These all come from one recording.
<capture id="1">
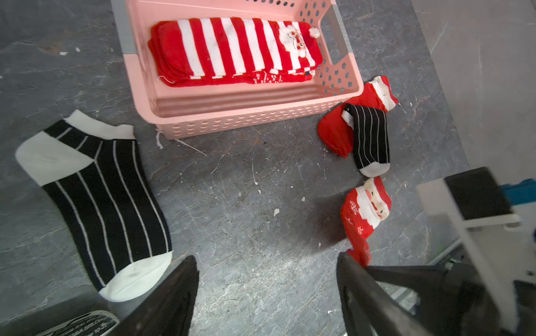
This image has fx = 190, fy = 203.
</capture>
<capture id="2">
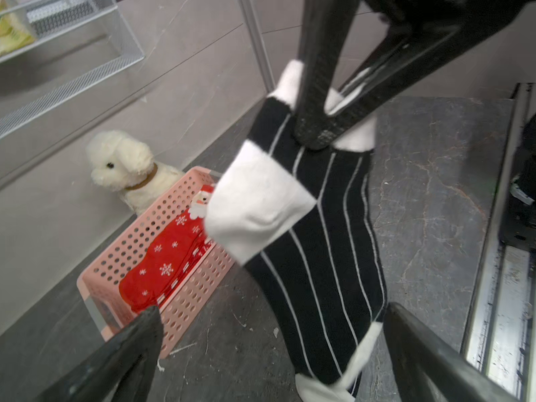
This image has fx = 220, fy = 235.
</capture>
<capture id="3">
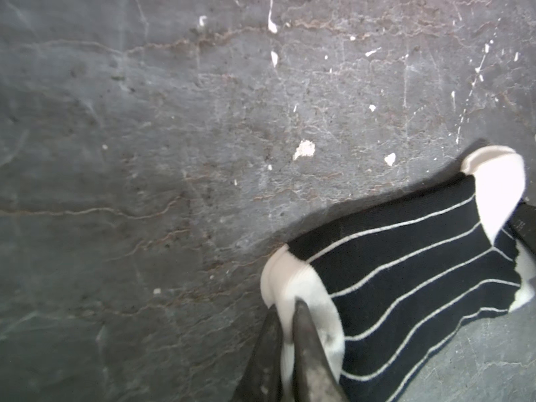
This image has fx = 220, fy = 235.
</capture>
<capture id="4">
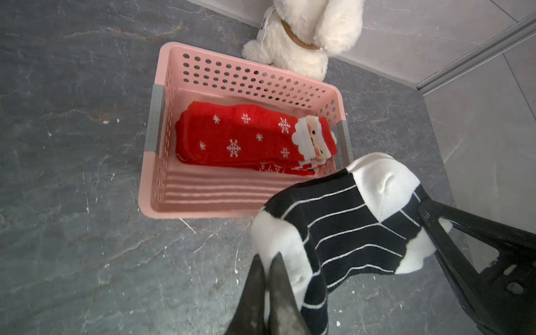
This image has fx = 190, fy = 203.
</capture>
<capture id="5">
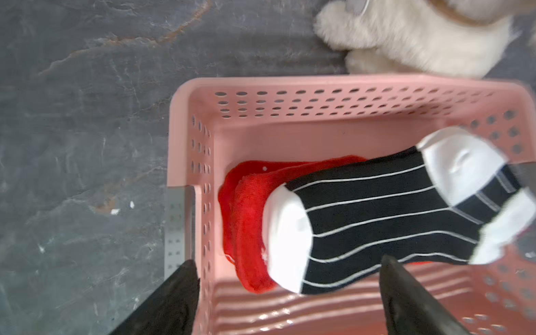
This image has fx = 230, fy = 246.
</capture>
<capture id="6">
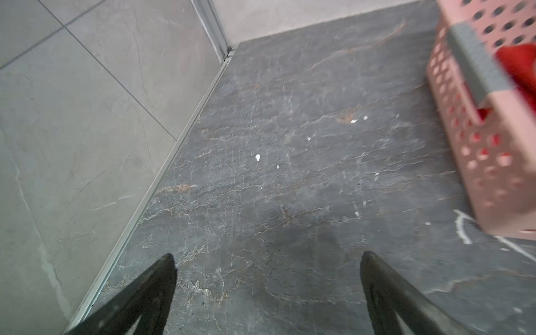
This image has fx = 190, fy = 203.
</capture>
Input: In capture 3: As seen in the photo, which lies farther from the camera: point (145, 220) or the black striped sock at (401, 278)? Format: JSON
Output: {"value": "black striped sock at (401, 278)"}
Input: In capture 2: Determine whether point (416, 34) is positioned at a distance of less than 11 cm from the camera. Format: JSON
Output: {"value": true}
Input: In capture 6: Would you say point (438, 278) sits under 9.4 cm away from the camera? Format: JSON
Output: {"value": false}
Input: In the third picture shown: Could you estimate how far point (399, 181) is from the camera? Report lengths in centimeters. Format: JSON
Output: {"value_cm": 11.9}
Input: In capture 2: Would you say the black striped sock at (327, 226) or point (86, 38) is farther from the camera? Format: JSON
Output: {"value": "point (86, 38)"}
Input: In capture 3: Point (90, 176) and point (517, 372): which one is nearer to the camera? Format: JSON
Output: {"value": "point (90, 176)"}
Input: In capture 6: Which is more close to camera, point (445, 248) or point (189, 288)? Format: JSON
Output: {"value": "point (445, 248)"}
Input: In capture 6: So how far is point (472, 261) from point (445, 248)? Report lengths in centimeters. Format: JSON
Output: {"value_cm": 1.5}
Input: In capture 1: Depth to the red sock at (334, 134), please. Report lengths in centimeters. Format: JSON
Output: {"value_cm": 34.4}
